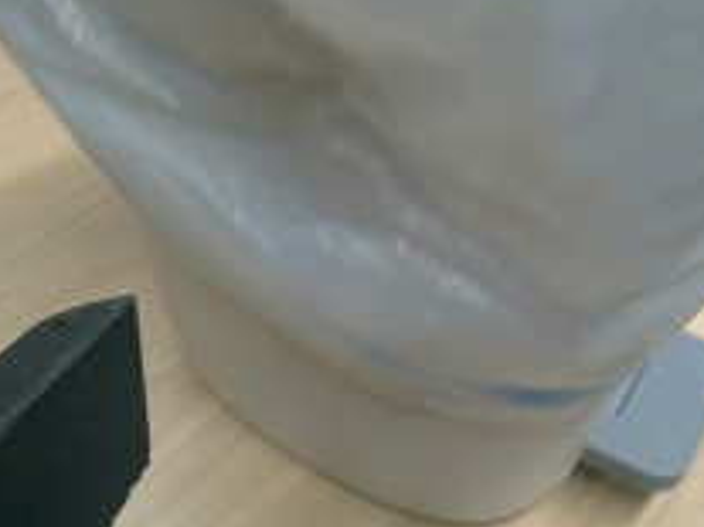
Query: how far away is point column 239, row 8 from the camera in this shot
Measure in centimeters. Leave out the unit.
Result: 13.6
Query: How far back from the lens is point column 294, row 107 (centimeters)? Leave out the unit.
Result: 14.9
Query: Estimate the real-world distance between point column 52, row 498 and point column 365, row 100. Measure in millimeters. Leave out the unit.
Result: 81
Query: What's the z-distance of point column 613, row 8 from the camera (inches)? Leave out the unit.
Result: 3.6
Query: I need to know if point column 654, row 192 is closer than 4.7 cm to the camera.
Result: Nope.
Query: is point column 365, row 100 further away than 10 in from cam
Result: Nope.
